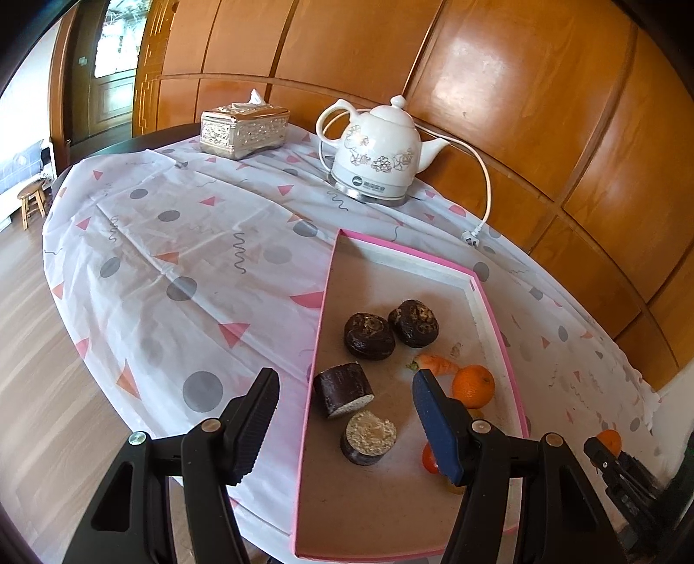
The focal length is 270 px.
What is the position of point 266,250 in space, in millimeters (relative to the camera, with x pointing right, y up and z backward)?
(-85, 55, -276)

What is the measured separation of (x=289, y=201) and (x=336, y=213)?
70 mm

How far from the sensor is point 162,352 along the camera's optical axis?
0.166 meters

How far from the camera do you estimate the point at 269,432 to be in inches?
6.13

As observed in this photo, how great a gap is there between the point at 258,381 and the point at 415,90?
1.910ft

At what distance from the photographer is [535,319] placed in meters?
0.359

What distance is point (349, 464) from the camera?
0.501 ft

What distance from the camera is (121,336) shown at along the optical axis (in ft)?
0.537

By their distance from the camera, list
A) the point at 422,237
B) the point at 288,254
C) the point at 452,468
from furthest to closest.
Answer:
the point at 422,237
the point at 288,254
the point at 452,468

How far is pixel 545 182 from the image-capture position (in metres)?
0.373

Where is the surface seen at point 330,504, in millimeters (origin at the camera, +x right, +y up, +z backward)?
(-9, -126, -131)

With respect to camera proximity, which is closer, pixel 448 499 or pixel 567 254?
pixel 448 499

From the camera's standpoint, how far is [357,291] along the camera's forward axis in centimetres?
26.6

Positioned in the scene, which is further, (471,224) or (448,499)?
(471,224)

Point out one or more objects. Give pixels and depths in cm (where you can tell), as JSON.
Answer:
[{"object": "pink-rimmed tray", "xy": [441, 303], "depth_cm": 29.3}, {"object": "silver tissue box", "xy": [243, 127], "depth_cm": 39.1}, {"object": "orange", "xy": [473, 386], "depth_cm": 18.8}, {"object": "small carrot", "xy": [436, 363]}, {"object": "patterned cloth", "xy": [173, 243], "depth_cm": 24.1}, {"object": "white electric kettle", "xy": [375, 151], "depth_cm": 36.8}]

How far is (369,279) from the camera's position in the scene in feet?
0.929

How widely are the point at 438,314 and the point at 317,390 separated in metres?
0.171

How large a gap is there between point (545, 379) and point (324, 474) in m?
0.313
